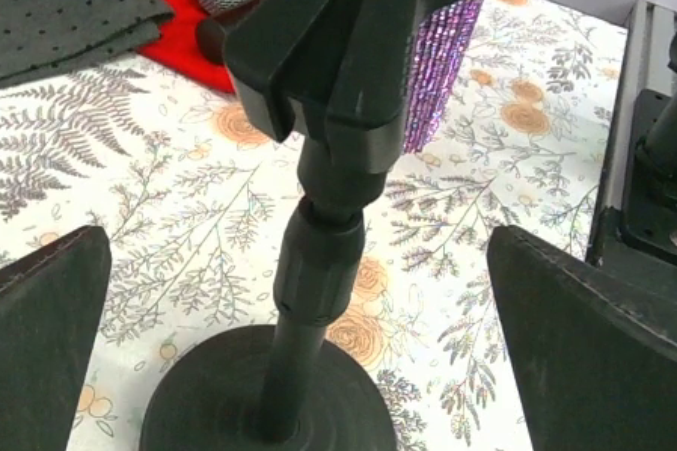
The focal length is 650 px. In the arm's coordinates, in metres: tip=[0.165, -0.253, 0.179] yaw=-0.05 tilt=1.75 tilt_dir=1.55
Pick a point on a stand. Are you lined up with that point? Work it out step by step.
Stand: pixel (267, 430)
Spot straight below the gripper: (302, 231)
Gap right in the image ≈ 0.007 m (measured parallel to the ground, though from here the point appears left of the landing spot)
Gap up in the image ≈ 0.024 m (measured parallel to the ground, though from here the point appears below the landing spot)
Image right, in the arm's axes = (cos(yaw), sin(yaw)) = (cos(-0.05), sin(-0.05)) = (0.999, -0.050)
Image up, in the arm's axes = (-sin(yaw), cos(yaw)) = (0.050, 0.999)
Move = gap right × image right + gap up × image up = 0.007 × (0.999, -0.050) + 0.024 × (0.050, 0.999) = (0.008, 0.024) m
Goal = tip + move = (0.165, -0.253) + (0.008, 0.024) = (0.173, -0.229) m
Distance to move = √(0.008² + 0.024²) = 0.025 m
Lined up (within 0.02 m)? 0.025 ≥ 0.02, so no
